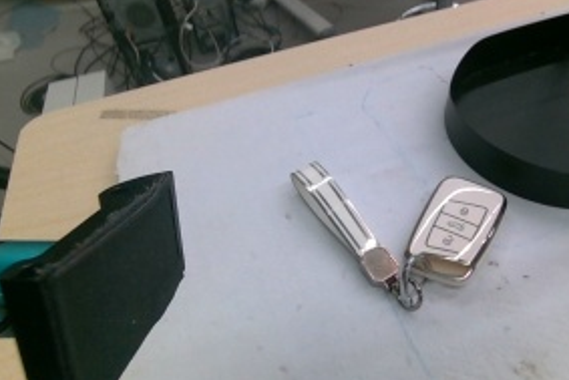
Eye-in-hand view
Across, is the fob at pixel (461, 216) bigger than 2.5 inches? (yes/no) No.
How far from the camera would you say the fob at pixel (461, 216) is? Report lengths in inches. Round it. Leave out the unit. 9
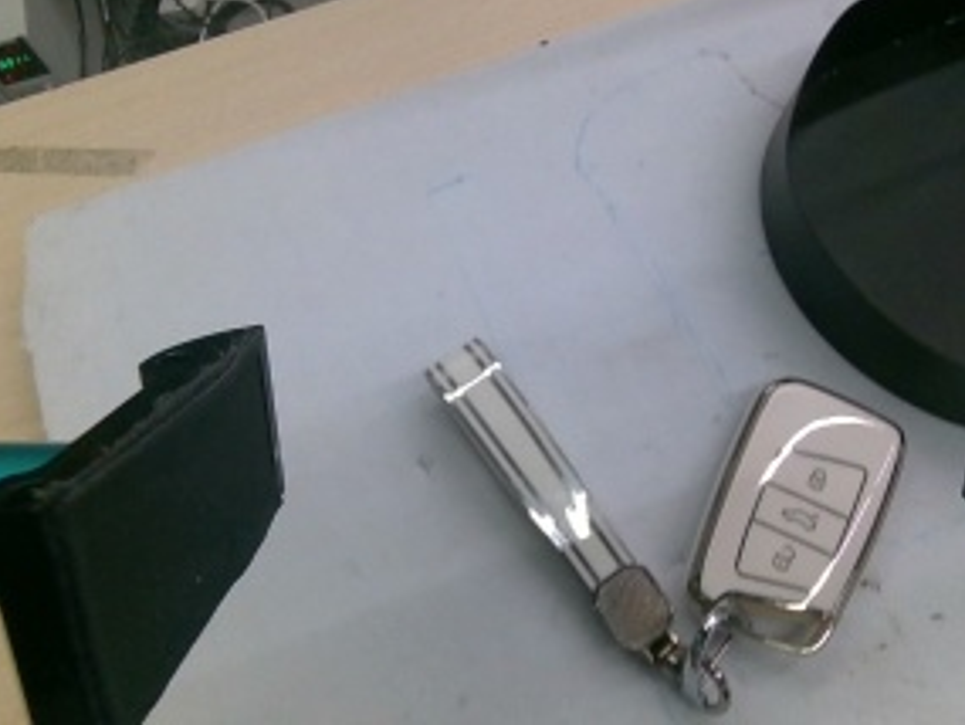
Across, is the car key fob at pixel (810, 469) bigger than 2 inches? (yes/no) No.
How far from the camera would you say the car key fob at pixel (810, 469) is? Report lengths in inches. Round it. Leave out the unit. 7
